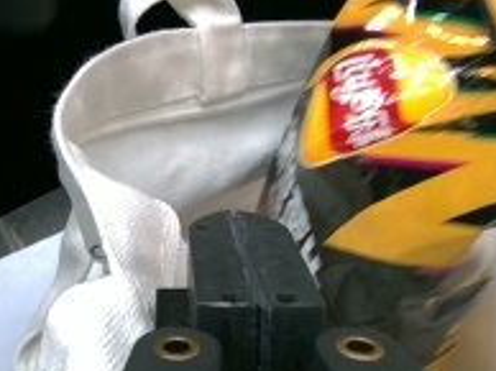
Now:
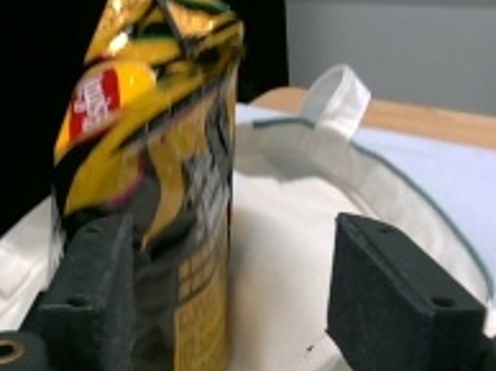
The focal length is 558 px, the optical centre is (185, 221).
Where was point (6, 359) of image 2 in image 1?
on the gripper
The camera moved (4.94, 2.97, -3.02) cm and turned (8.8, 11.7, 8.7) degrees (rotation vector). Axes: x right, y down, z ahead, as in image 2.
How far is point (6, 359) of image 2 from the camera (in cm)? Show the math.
Same point in image 1: it moves with the camera, so can't triangulate
Depth ≈ 7.0 cm
